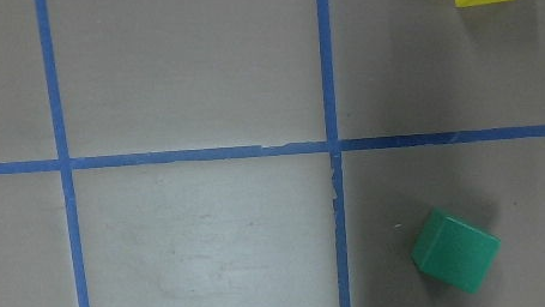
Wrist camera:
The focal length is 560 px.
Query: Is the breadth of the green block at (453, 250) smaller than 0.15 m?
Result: yes
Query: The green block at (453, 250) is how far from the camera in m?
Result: 0.461 m
